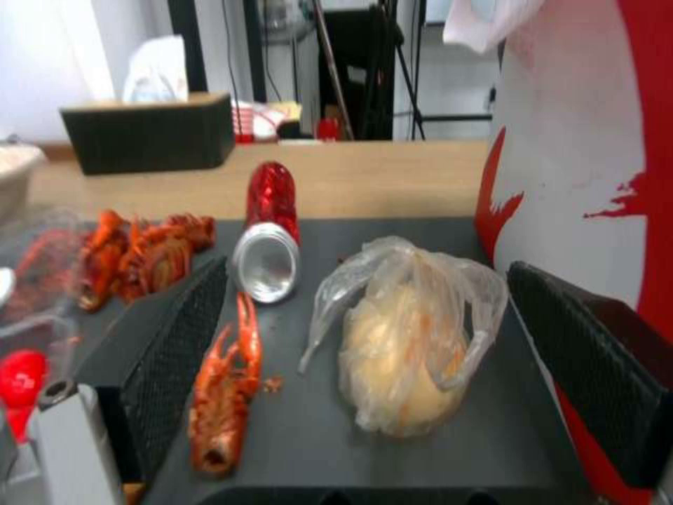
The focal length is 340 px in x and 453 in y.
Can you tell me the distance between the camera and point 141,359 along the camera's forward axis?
0.074 meters

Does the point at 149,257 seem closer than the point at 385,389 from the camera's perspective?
No

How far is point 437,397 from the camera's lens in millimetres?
186

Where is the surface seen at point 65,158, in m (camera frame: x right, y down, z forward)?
(-0.474, -0.122, 0.588)

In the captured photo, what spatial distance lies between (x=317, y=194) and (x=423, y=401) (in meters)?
0.304

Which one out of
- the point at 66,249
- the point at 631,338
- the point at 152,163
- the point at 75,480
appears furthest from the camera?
the point at 152,163

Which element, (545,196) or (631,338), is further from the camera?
(545,196)

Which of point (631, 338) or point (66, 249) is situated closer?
point (631, 338)

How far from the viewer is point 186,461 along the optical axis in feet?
0.633

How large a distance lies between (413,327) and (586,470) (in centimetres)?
10.4

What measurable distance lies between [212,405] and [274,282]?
10.2 cm

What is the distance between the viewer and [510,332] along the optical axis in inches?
10.14

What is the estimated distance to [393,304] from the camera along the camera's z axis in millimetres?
200

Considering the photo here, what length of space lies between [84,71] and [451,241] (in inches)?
23.52

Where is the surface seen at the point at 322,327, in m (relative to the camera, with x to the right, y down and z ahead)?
(-0.010, 0.038, 0.227)

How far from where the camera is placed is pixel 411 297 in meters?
0.198

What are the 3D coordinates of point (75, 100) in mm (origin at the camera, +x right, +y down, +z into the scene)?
(-434, -188, 558)

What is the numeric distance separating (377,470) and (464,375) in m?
0.062

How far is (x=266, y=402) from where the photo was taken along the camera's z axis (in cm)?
22.1

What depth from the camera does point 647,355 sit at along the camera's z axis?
7.3 cm

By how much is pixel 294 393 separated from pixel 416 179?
32.2 cm

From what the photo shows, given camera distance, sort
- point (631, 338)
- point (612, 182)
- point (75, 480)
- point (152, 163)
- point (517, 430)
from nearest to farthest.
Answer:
point (75, 480), point (631, 338), point (612, 182), point (517, 430), point (152, 163)

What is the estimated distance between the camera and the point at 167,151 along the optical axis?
517 mm
